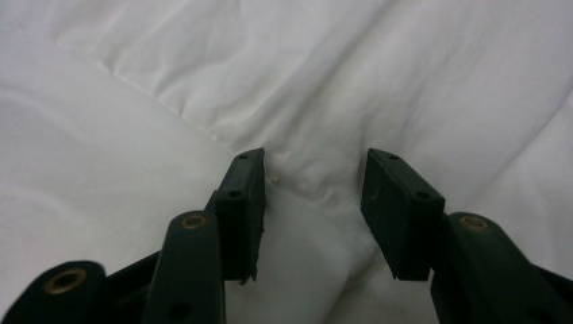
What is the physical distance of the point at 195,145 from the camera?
0.163 meters

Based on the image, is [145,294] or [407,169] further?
[407,169]

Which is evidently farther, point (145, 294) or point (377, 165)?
point (377, 165)

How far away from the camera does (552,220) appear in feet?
0.397

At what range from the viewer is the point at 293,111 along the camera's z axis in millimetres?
151

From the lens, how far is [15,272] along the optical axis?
0.149 m

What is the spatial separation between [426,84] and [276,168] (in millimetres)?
84

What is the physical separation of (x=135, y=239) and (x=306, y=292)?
0.087m

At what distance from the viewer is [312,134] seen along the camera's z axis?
148mm

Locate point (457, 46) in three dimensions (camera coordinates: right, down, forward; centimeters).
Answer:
(8.4, -5.7, 14.4)

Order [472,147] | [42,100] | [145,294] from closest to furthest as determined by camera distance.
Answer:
[145,294] < [472,147] < [42,100]

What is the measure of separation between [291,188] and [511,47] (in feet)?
0.422

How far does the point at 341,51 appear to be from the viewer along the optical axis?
0.149 meters

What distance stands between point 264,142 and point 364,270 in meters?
0.079

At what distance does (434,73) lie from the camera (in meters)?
0.142

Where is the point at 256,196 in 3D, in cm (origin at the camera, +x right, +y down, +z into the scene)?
(-1.0, 1.1, 9.6)

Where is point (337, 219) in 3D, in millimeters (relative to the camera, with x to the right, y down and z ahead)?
(25, 28, 142)

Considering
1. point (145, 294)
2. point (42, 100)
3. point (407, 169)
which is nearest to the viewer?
point (145, 294)

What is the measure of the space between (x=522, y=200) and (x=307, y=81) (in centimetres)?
11.1

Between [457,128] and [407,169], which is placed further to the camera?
[457,128]

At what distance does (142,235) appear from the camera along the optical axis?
0.145 m

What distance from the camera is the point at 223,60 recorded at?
16.7 cm
